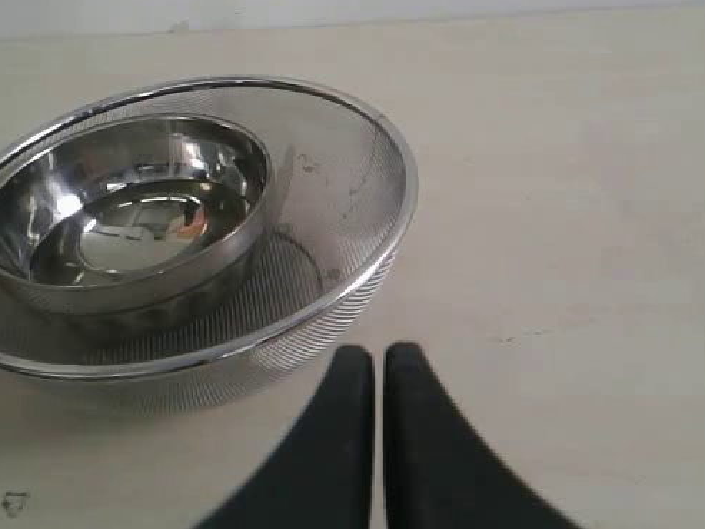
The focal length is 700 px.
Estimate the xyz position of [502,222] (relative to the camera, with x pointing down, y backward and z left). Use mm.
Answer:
(-25, -412, -89)

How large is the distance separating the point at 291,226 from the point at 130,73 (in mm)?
293

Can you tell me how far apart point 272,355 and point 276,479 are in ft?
0.62

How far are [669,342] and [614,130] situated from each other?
19.4 cm

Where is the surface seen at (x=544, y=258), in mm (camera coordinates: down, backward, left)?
(-4, -385, -105)

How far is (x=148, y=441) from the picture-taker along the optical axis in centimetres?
32.2

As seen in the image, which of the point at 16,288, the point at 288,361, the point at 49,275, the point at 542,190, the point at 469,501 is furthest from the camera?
the point at 542,190

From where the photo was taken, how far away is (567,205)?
1.371ft

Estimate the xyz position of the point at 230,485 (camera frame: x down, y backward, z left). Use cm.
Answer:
(9.0, -30.1, 4.9)

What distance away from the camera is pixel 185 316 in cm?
32.4

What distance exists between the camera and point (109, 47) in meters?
0.66

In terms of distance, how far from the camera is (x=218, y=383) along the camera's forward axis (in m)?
0.27

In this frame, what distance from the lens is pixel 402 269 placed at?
1.273 feet

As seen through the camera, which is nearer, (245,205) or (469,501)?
(469,501)

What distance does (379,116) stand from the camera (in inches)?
14.52

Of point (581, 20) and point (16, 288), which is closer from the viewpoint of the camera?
point (16, 288)

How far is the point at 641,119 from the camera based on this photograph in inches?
19.04

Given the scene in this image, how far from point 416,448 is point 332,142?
32.3 cm

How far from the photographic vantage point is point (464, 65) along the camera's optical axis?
571 mm

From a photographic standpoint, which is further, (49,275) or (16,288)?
(49,275)

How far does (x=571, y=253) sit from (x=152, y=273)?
22.1 centimetres

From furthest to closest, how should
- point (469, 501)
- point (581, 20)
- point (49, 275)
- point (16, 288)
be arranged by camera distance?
1. point (581, 20)
2. point (49, 275)
3. point (16, 288)
4. point (469, 501)

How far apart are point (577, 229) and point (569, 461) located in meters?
0.15
